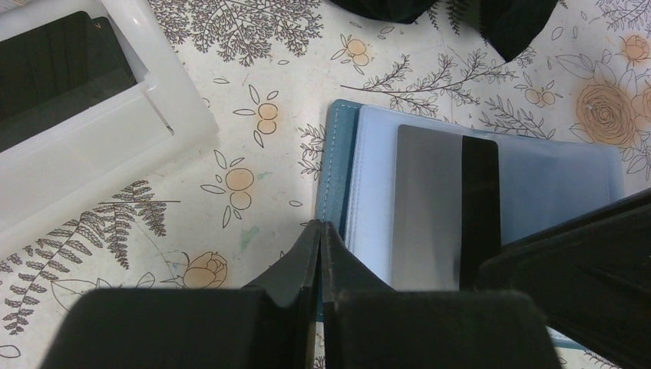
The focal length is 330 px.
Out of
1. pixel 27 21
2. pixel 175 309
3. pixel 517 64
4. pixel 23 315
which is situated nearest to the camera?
pixel 175 309

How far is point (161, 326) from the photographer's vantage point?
0.103ft

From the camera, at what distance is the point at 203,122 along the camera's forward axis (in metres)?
0.12

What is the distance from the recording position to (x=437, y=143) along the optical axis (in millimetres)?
159

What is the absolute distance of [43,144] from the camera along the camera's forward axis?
103mm

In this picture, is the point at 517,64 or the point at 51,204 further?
the point at 517,64

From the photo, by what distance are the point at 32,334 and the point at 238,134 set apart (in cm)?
11.5

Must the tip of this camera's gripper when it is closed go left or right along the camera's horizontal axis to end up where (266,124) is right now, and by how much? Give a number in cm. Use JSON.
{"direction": "left", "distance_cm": 2.8}

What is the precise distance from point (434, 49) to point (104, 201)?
0.601ft

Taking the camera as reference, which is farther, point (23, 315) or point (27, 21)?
point (27, 21)

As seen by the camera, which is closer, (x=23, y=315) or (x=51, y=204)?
(x=51, y=204)

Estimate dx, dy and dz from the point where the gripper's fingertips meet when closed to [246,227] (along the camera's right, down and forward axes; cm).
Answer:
(-3.4, -0.1, 0.1)

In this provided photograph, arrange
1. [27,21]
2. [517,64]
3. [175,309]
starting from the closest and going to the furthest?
1. [175,309]
2. [27,21]
3. [517,64]

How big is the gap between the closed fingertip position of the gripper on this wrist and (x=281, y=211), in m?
0.02

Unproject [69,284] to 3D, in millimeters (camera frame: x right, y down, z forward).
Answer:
(-107, 40, 135)

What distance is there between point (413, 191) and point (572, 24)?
0.528 ft

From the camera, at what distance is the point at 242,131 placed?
159mm

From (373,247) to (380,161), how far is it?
40 mm

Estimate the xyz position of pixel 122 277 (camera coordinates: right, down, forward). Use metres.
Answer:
(-0.087, 0.038, 0.138)

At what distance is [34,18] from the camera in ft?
0.51

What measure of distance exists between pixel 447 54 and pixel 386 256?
0.394ft

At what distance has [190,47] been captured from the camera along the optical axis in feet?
0.54

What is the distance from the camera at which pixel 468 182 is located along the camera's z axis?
0.514ft

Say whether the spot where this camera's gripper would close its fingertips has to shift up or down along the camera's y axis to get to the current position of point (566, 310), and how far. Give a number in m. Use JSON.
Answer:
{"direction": "down", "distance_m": 0.023}

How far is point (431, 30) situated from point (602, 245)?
140 millimetres

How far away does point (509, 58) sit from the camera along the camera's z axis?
0.623 feet

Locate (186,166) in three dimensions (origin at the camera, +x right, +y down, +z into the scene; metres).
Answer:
(-0.065, -0.010, 0.152)
